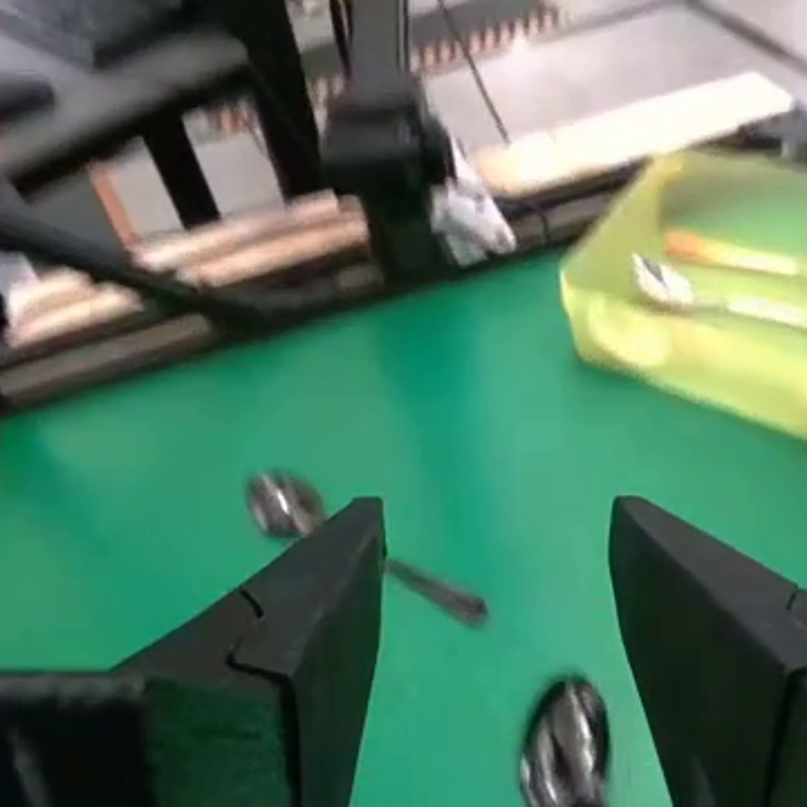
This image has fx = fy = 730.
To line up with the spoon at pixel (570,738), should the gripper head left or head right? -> right
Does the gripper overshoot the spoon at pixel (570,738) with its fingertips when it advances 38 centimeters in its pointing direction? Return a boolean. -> true
